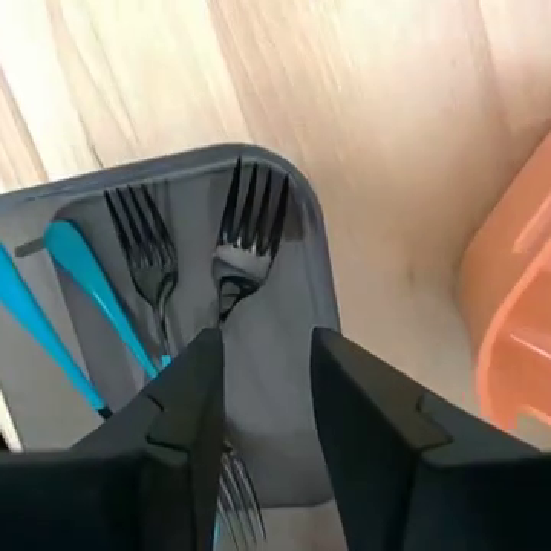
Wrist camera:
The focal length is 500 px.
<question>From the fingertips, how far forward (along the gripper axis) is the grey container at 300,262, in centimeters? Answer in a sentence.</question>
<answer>Only counting the approach direction, the grey container at 300,262 is forward of the fingertip plane by 11.6 cm.</answer>
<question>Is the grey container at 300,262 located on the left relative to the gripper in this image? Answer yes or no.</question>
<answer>no</answer>
